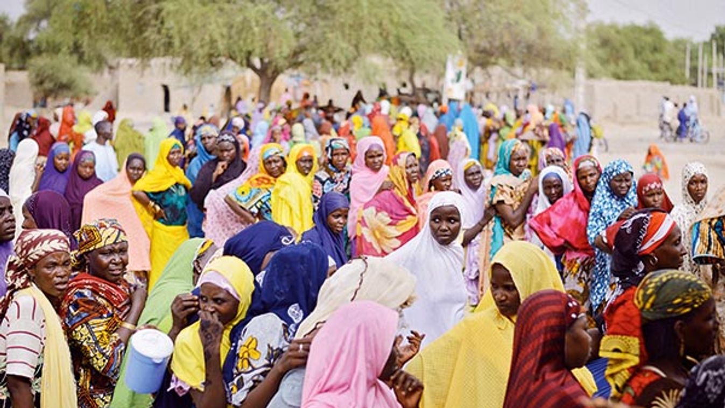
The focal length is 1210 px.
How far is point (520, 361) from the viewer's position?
3893 millimetres

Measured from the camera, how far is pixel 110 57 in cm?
3784

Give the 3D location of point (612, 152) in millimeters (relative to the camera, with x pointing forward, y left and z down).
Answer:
(37750, -7819, -1626)

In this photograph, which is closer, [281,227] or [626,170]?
[281,227]

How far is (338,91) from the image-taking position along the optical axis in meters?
53.0

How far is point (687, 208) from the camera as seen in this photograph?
7.92 m

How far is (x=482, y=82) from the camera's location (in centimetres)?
5603

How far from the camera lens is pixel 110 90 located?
194ft

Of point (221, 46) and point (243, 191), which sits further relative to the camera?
point (221, 46)

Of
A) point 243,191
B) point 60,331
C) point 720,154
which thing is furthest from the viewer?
point 720,154

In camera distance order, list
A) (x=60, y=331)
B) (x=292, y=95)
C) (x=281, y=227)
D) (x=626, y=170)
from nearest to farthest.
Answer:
1. (x=60, y=331)
2. (x=281, y=227)
3. (x=626, y=170)
4. (x=292, y=95)

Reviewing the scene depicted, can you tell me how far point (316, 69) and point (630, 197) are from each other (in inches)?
921

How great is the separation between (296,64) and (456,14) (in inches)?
520

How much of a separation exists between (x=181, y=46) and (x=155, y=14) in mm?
1487

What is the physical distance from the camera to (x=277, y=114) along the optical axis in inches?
956

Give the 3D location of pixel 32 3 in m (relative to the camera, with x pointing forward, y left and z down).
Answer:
(46.19, 12.64, -7.68)

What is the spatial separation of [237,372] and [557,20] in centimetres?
4313

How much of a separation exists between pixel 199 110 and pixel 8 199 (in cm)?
4971

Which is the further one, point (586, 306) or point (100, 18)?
point (100, 18)

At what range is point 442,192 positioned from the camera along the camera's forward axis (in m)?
7.30

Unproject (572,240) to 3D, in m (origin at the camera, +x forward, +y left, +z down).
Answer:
(8.13, -1.42, 0.25)

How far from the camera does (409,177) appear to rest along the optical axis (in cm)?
1005

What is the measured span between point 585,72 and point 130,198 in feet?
138
